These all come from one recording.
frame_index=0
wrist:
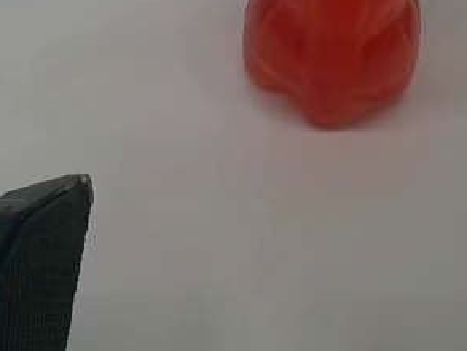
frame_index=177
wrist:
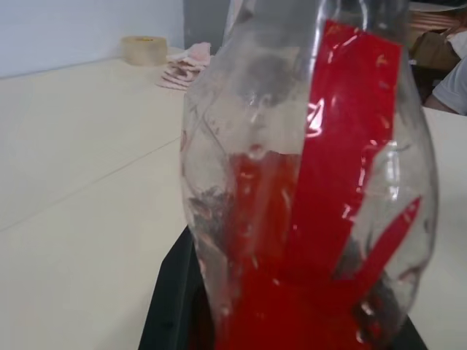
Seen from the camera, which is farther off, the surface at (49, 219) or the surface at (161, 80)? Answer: surface at (161, 80)
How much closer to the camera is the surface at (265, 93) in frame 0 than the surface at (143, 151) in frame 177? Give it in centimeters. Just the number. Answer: 14.0
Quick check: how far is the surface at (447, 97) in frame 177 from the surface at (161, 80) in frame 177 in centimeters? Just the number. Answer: 99.7
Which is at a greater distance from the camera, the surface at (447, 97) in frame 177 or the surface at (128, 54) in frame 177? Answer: surface at (447, 97) in frame 177
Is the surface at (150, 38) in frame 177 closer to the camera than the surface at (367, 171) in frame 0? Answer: no
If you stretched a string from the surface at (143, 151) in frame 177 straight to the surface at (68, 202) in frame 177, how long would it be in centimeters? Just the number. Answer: 11.1
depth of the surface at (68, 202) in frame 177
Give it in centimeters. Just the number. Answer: 27.2
